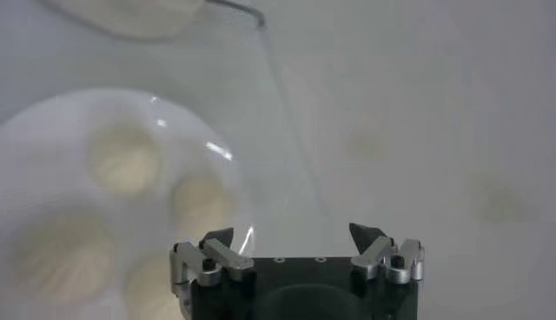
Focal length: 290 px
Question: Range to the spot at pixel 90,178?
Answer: around 32.1cm

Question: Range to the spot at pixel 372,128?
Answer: around 54.7cm

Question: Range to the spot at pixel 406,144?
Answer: around 51.8cm

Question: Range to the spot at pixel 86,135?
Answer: around 32.6cm

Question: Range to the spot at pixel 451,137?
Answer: around 47.8cm

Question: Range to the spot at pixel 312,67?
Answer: around 52.9cm

